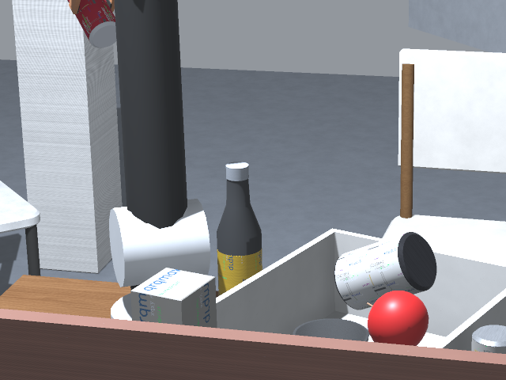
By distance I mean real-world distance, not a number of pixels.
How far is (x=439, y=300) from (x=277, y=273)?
0.223 meters

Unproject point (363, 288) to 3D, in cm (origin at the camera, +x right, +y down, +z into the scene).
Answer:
(13.5, 12.1, 177.0)

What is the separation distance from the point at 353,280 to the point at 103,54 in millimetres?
2514

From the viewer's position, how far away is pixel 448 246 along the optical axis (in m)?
3.136

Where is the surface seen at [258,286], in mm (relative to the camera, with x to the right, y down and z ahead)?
(6, 122, 1823)

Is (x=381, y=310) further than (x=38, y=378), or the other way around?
(x=381, y=310)

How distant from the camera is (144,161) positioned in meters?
1.854

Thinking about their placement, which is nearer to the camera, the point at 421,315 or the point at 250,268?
the point at 421,315

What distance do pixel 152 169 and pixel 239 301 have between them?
21.0cm

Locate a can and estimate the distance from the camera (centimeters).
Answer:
(385, 269), 174.3 centimeters

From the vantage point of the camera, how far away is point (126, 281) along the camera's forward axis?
1.887 m

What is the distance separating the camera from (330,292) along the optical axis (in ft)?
6.523

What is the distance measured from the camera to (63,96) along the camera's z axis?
4.091 m

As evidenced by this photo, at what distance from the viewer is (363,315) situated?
1.983 metres

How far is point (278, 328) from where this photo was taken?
188.4cm

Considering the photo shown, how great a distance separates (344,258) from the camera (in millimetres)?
1800

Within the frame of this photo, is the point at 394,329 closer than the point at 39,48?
Yes

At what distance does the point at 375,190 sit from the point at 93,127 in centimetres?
117.7
